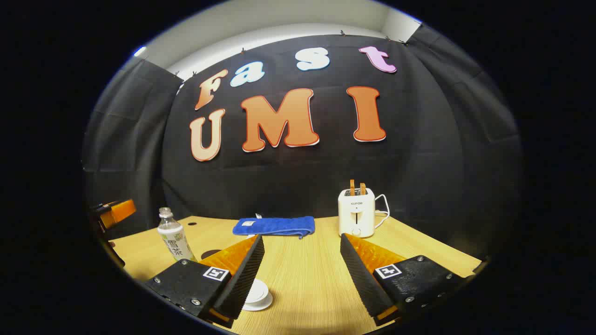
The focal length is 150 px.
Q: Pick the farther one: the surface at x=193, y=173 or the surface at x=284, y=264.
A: surface at x=193, y=173
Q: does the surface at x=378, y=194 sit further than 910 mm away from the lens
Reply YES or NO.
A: NO.
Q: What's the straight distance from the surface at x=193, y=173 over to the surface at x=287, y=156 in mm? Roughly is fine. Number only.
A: 599
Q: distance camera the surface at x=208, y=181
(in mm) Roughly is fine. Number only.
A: 728
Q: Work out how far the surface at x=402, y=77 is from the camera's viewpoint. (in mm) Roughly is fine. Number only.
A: 470
